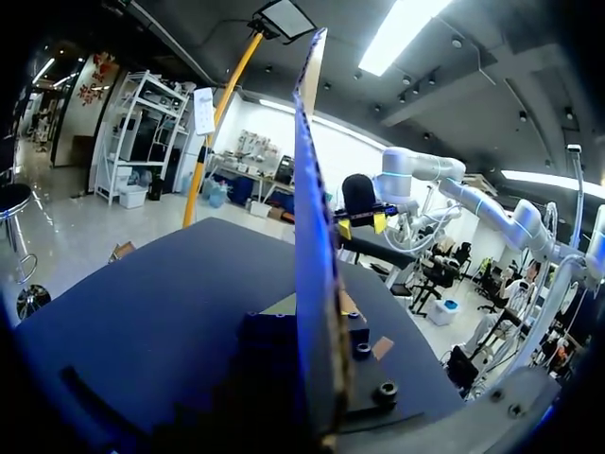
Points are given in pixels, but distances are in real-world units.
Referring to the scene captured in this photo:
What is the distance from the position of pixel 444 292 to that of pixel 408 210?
127.55 inches

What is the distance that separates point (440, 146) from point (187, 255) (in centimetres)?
578.8

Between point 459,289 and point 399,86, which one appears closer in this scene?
point 399,86

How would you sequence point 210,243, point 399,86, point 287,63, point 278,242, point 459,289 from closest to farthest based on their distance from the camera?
point 210,243, point 278,242, point 399,86, point 287,63, point 459,289

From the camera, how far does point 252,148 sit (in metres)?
4.635

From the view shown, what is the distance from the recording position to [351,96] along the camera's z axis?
389.7 cm

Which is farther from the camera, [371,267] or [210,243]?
[371,267]

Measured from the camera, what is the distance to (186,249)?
0.409 m

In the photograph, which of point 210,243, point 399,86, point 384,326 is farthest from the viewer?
point 399,86

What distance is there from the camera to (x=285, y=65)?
11.074 ft

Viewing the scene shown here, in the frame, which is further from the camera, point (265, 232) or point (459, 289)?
point (459, 289)

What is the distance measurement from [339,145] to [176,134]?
3.722 m

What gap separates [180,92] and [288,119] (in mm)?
2829

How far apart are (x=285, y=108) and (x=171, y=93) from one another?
2.861 m

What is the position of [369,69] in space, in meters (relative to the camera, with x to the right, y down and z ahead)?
(0.735, -1.720, 1.686)

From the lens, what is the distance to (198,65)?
2.773 m

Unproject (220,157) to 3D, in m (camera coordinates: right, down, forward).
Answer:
(-1.926, -1.485, 4.172)

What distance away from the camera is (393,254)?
138.5 cm

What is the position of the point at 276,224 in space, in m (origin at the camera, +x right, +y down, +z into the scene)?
(-0.545, 0.058, 3.923)

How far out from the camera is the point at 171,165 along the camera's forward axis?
302.2 cm

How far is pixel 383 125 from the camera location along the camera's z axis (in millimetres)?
4146

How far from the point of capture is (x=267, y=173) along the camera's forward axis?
4.557m

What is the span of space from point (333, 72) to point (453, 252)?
545.2 cm
